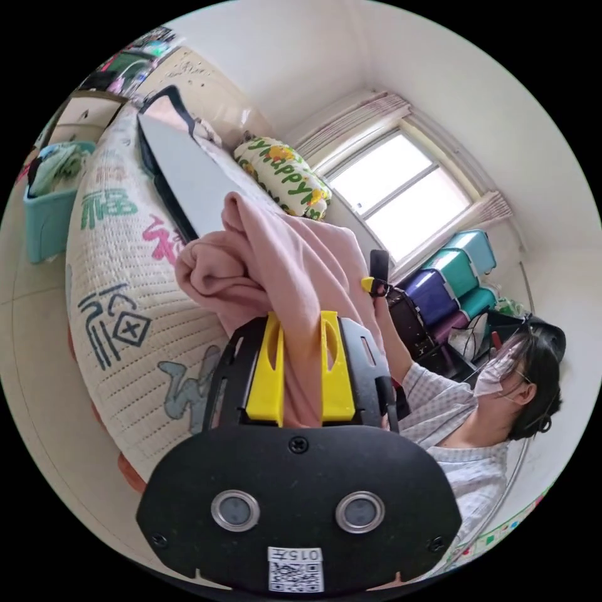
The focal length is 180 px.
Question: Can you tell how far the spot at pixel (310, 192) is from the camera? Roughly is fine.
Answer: Its depth is about 1.5m.

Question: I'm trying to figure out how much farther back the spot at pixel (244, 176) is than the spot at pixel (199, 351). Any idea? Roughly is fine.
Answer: My estimate is 1.0m.

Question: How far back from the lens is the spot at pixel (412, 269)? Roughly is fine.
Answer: It's about 1.7m away.

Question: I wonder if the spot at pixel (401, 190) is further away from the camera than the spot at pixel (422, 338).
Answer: Yes.

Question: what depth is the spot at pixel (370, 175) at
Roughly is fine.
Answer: That's 2.0m.

